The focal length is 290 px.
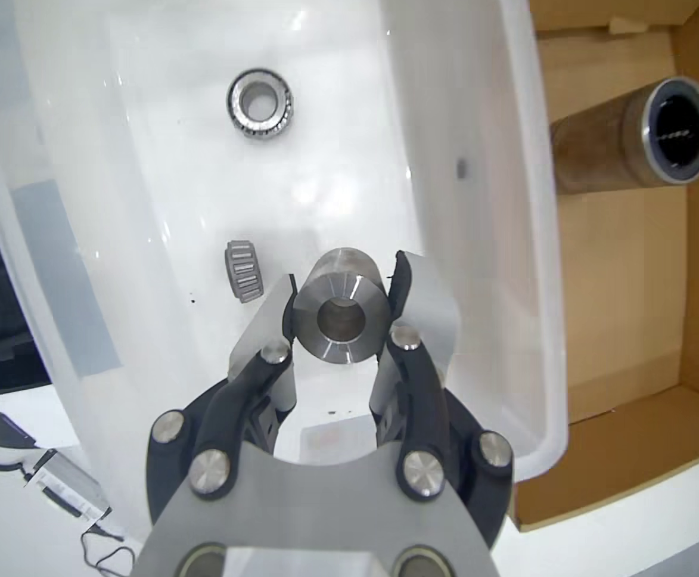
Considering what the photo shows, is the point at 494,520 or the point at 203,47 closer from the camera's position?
the point at 494,520

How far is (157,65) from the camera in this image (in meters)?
0.15

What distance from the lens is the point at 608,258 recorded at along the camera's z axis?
0.20m

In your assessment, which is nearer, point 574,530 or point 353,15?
point 353,15

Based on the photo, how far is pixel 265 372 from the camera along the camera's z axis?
8.1 centimetres

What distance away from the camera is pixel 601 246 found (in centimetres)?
20.2

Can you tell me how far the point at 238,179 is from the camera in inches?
6.84

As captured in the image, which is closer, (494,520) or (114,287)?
(494,520)

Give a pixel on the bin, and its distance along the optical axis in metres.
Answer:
(470, 92), 0.110 metres

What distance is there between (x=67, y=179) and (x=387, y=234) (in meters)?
0.21

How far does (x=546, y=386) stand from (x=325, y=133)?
0.17 meters

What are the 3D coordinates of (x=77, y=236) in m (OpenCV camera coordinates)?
(-0.182, -0.034, 0.171)

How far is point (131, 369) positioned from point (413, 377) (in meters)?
0.21

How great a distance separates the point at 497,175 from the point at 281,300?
0.10 metres

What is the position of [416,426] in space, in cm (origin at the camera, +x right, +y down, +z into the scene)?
(1.6, 3.2, 6.8)

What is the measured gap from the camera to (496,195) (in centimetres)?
11.3

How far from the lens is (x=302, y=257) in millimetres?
189

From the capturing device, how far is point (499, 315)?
0.445 feet
